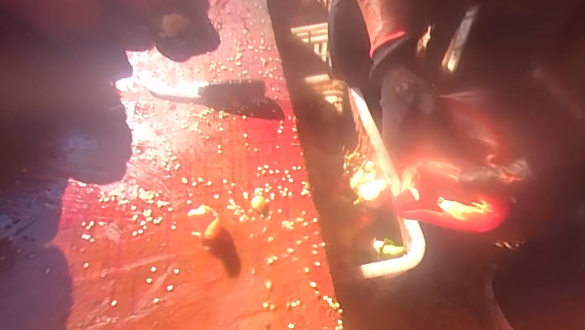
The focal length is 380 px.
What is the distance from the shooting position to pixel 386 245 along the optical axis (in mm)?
499

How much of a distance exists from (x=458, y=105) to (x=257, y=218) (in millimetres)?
245

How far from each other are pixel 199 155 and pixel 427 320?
505 millimetres

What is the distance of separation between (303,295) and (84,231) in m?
0.25

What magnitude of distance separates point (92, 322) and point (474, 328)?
618mm

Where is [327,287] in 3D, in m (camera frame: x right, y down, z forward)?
(0.035, 0.122, 0.381)

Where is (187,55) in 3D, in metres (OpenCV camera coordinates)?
(-0.170, -0.178, 0.619)

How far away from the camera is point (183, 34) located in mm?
647

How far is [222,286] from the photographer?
38.1 cm

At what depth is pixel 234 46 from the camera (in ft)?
2.05

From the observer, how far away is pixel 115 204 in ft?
1.45

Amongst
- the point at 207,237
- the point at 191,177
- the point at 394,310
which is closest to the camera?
the point at 207,237

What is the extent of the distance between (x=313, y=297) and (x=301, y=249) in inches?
1.96

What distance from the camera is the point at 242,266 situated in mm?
394

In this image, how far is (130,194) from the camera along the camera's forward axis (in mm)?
448

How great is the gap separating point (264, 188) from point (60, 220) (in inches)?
9.10

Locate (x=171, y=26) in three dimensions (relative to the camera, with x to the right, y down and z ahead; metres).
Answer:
(-0.206, -0.235, 0.649)

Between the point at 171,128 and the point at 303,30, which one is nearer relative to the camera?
the point at 171,128

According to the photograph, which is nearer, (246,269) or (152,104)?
(246,269)

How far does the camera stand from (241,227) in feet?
1.39

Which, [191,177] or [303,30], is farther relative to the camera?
[303,30]

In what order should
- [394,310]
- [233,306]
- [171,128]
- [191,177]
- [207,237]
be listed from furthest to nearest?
1. [394,310]
2. [171,128]
3. [191,177]
4. [207,237]
5. [233,306]

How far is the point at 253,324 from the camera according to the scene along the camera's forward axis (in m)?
0.36
